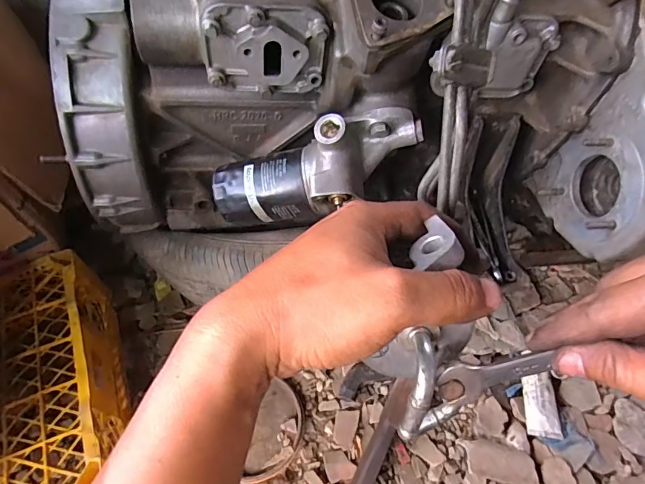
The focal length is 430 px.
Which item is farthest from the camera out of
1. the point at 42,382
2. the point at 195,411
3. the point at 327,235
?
the point at 42,382

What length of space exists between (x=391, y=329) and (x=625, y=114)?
1.341ft

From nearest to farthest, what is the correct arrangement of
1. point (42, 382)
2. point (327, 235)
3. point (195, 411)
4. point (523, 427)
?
point (195, 411) → point (327, 235) → point (42, 382) → point (523, 427)

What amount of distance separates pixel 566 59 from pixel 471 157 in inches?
5.48

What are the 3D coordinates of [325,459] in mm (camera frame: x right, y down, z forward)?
(4, 288, 573)

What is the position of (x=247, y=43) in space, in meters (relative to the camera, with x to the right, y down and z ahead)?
(-0.067, -0.176, 0.386)

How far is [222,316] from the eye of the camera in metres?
0.172

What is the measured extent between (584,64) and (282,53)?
0.314 m

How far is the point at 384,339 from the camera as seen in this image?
17.4 cm

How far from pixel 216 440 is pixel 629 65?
0.489 meters

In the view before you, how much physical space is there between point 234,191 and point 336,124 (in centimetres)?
13.6

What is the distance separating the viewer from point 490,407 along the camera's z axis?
23.54 inches

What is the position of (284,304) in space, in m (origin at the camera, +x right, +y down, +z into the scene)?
(-0.015, 0.025, 0.173)

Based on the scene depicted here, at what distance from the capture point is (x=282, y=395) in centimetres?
61.7

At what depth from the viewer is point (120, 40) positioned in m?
0.446

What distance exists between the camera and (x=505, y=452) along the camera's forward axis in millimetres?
562

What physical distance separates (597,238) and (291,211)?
0.331m

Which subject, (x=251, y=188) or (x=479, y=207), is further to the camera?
(x=479, y=207)

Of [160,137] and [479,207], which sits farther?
[479,207]

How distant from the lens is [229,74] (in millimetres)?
422

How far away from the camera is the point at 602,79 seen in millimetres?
436

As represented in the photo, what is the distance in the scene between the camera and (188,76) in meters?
0.461

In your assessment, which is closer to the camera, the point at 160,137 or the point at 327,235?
the point at 327,235
